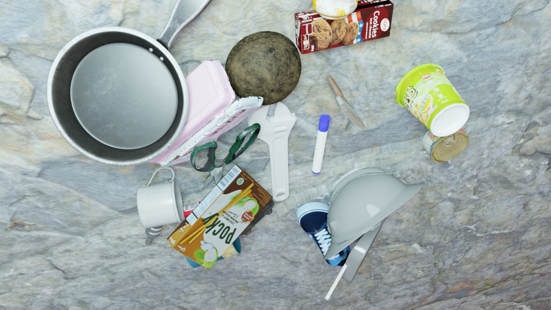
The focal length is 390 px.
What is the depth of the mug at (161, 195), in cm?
73.2
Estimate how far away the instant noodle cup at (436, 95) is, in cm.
70.1
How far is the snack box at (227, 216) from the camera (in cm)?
74.6
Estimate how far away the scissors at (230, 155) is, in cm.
71.3
